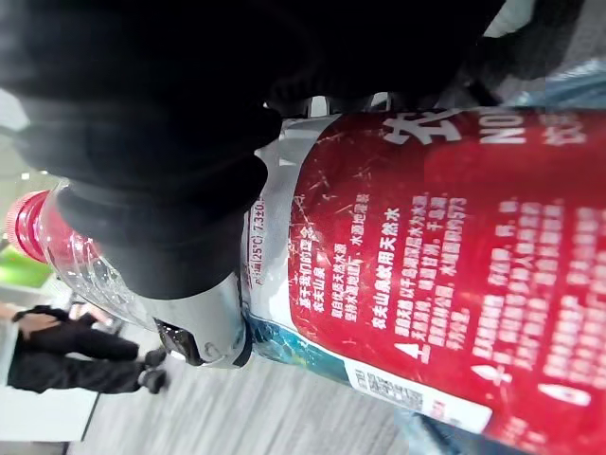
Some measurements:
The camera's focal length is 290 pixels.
**how far between pixel (147,288) and pixel (294,286)
[a] 0.024 m
[b] 0.038 m**
[b] 0.038 m

**Give the depth of pixel (334,163) relative to the camera.
[a] 0.155 m
[b] 0.017 m
[c] 0.074 m
[d] 0.035 m**
[c] 0.074 m

**What's the depth to pixel (294,286)?
[a] 0.378 m
[b] 0.176 m
[c] 0.082 m**
[c] 0.082 m

**Distance of pixel (147,288) from the lens?
[a] 0.256 m
[b] 0.070 m
[c] 0.491 m
[d] 0.134 m**
[b] 0.070 m

